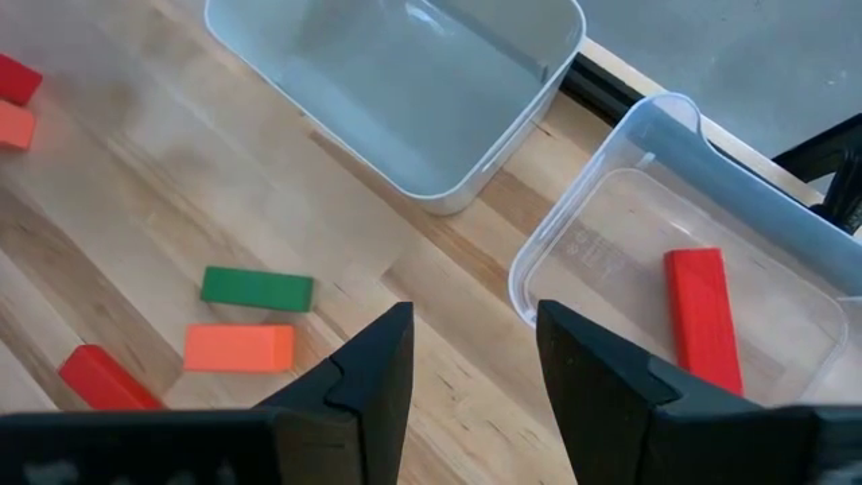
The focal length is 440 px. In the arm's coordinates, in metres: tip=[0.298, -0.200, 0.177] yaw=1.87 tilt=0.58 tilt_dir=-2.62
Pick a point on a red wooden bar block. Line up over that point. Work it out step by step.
Red wooden bar block: pixel (19, 78)
Spot straight below the gripper: (493, 328)
Error right in the image ≈ -0.373 m
Error up in the image ≈ 0.194 m
Image right, in the arm's axes = (cos(yaw), sin(yaw)) = (cos(1.87), sin(1.87)) = (-0.295, 0.956)
Image up, in the arm's axes = (-sin(yaw), cos(yaw)) = (-0.956, -0.295)
Move = error right * image right + error up * image up = -0.373 * (-0.295, 0.956) + 0.194 * (-0.956, -0.295) = (-0.075, -0.414) m
Target = tip + move = (0.298, -0.200) + (-0.075, -0.414) = (0.223, -0.614) m
Distance to move = sqrt((-0.075)^2 + (-0.414)^2) = 0.421 m
Lined up before the move (within 0.02 m)? 0.421 >= 0.02, so no
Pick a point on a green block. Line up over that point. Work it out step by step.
Green block: pixel (235, 287)
Spot straight below the gripper: (493, 328)
Error right in the image ≈ -0.175 m
Error up in the image ≈ 0.026 m
Image right, in the arm's axes = (cos(yaw), sin(yaw)) = (cos(1.87), sin(1.87)) = (-0.295, 0.956)
Image up, in the arm's axes = (-sin(yaw), cos(yaw)) = (-0.956, -0.295)
Move = error right * image right + error up * image up = -0.175 * (-0.295, 0.956) + 0.026 * (-0.956, -0.295) = (0.027, -0.175) m
Target = tip + move = (0.298, -0.200) + (0.027, -0.175) = (0.325, -0.375) m
Distance to move = sqrt(0.027^2 + (-0.175)^2) = 0.177 m
Lined up before the move (within 0.02 m)? 0.177 >= 0.02, so no
